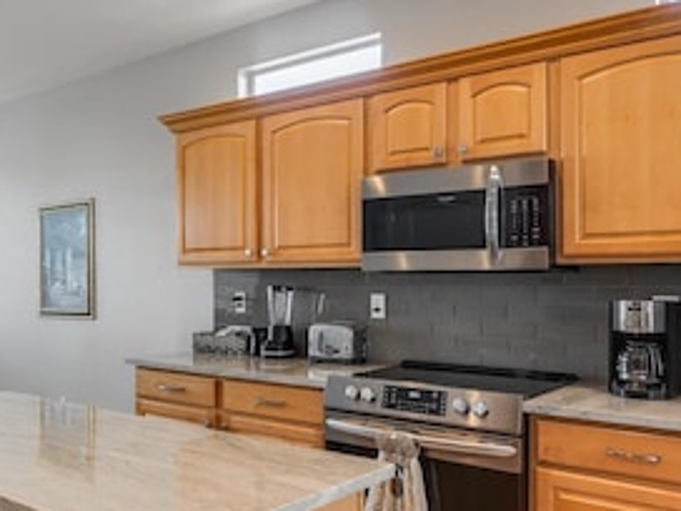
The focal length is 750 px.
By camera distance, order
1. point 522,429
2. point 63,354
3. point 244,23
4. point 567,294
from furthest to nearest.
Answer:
point 63,354 > point 244,23 > point 567,294 > point 522,429

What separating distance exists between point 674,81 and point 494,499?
58.1 inches

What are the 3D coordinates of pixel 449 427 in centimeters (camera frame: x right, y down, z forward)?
(36, 60, 268)

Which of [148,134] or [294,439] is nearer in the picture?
[294,439]

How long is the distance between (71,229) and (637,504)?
3.94 metres

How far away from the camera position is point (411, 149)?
3160 mm

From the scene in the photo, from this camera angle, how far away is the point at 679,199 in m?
2.61

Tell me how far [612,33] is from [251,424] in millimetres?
2035

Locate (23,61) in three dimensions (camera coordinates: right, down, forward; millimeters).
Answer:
(-2043, -1249, 4599)

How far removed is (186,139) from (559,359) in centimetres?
214

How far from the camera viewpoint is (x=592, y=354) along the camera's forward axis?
3.05 meters

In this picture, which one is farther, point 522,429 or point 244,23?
point 244,23

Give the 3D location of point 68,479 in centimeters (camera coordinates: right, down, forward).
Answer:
(-55, 46, 144)

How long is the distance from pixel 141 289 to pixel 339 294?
60.3 inches

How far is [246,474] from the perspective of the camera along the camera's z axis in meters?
1.53

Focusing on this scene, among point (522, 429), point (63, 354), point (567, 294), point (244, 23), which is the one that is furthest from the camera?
point (63, 354)

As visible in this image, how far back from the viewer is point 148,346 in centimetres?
459

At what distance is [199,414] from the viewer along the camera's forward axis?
11.2 ft

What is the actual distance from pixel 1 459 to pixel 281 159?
2222 millimetres

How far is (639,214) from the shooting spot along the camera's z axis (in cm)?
268

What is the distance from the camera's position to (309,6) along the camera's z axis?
390 cm

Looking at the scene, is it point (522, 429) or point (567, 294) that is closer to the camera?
point (522, 429)

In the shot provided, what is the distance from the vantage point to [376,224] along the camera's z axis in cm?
321
